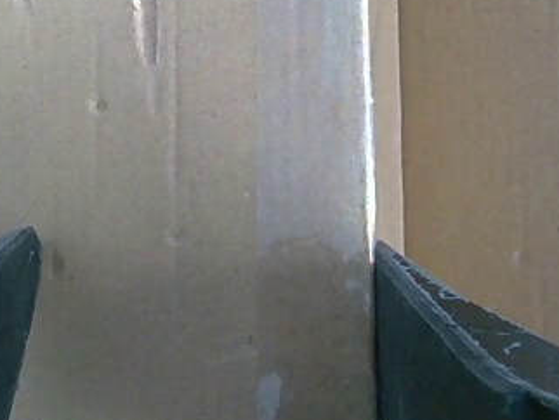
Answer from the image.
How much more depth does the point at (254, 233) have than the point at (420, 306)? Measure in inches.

1.2 inches.

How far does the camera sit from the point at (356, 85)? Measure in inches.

5.3 inches.

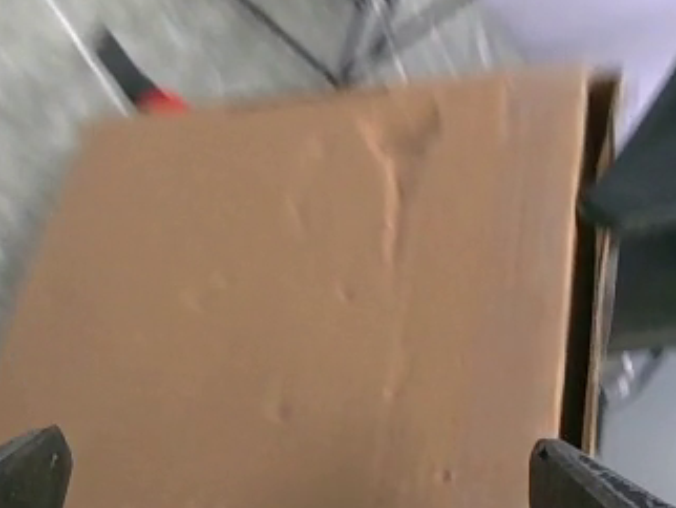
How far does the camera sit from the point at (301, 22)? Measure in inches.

23.4 inches.

